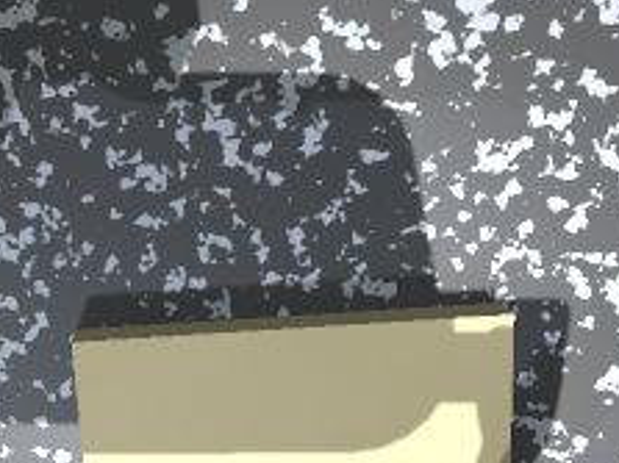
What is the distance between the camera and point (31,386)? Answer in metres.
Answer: About 0.135 metres.
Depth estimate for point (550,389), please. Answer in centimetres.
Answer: About 15.1 centimetres.
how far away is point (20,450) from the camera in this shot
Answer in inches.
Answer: About 5.4 inches.
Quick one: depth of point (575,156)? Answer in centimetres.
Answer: About 14.3 centimetres.
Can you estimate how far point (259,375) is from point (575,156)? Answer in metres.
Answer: About 0.064 metres.
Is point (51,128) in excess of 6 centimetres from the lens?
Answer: Yes.
